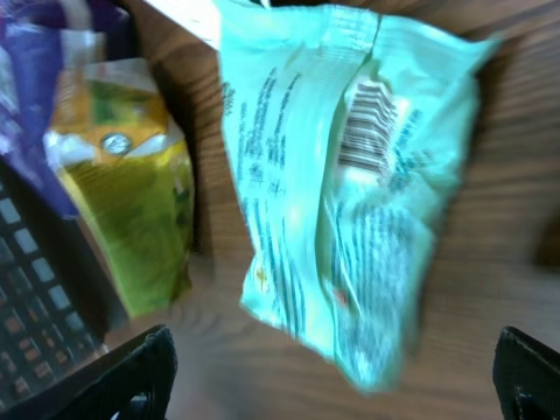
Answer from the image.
1. Which side of the purple packet located at column 30, row 39, left or right as the camera sees it, would you poke so that it slides closer to the mint-green packet located at column 352, row 97?
Left.
2. If this photo were mirrored top-to-bottom, would the purple packet located at column 30, row 39 appear on the left or right of the mint-green packet located at column 352, row 97?
Left.
